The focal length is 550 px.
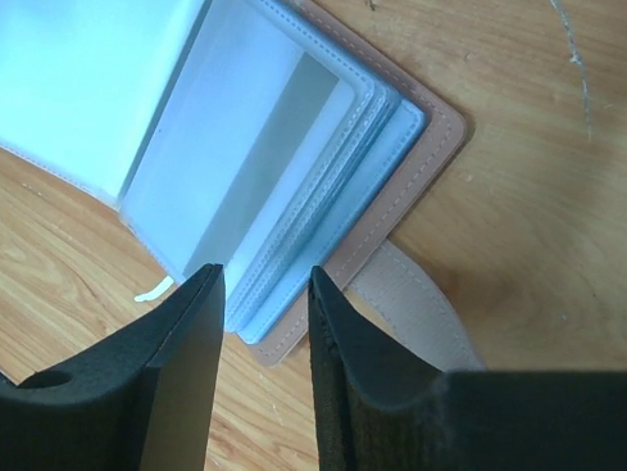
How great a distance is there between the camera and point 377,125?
144 millimetres

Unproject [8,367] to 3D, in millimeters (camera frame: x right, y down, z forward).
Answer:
(-162, 70, 287)

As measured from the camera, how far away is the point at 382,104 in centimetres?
14.0

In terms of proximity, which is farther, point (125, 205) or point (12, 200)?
point (12, 200)

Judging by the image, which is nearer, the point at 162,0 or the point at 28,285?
the point at 162,0

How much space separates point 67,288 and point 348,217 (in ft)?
0.488

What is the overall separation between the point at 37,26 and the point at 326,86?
0.341 feet

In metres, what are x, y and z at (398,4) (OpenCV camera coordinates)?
(0.022, -0.060, 0.142)

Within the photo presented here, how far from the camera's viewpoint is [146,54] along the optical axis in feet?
0.558

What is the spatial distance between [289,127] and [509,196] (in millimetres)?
61

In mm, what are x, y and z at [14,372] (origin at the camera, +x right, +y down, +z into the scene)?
(-157, 72, 284)

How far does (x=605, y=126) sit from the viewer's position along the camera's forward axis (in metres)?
0.130

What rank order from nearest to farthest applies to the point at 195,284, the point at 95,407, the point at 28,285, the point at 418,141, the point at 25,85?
1. the point at 95,407
2. the point at 195,284
3. the point at 418,141
4. the point at 25,85
5. the point at 28,285

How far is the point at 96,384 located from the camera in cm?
7.0

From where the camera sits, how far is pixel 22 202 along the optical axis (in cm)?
24.0

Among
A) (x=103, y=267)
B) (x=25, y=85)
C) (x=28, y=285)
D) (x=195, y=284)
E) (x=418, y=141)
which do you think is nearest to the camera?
(x=195, y=284)

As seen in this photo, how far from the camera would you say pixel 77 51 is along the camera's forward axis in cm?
17.5

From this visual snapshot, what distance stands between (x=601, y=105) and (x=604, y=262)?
38mm

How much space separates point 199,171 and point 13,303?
0.513 ft

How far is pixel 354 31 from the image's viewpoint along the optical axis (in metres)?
0.149

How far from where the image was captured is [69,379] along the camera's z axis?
0.073m

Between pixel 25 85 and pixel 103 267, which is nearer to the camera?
pixel 25 85
